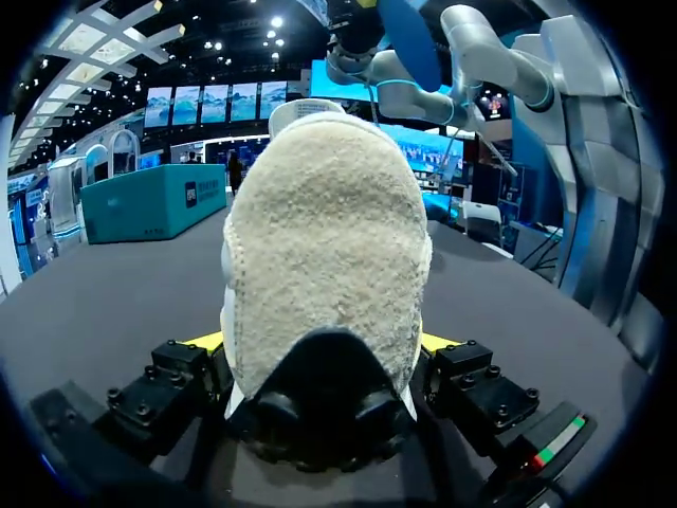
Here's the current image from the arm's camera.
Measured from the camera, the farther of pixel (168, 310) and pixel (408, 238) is pixel (168, 310).
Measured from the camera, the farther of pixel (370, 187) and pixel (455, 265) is pixel (455, 265).
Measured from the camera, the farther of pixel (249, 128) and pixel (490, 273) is pixel (249, 128).
